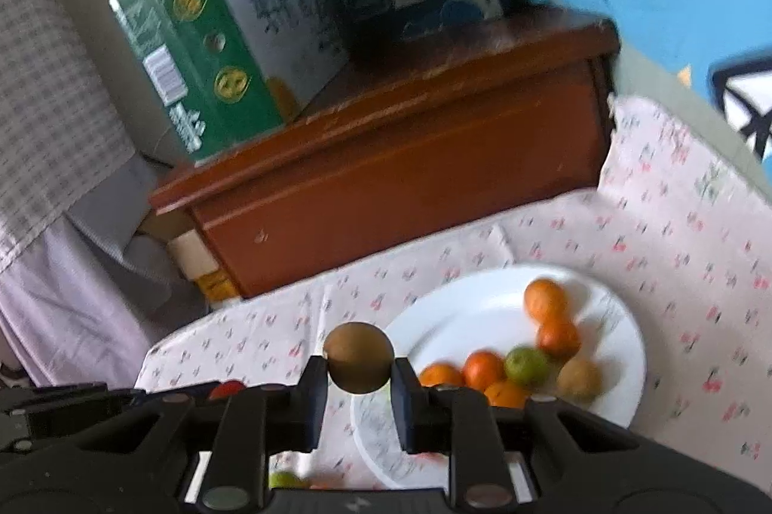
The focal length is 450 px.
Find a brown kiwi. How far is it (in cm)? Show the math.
Position in the image: (360, 356)
Edge pixels: (349, 322), (370, 392)
Size in the image = √((370 - 349)² + (392 - 322)²) = 73 px
Actual size ≈ 2.5 cm
Distance = focal length × actual size / size in the image = 450 × 2.5 / 73 = 15.4 cm
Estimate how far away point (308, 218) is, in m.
0.46
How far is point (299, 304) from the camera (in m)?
0.47
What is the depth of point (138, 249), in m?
0.62
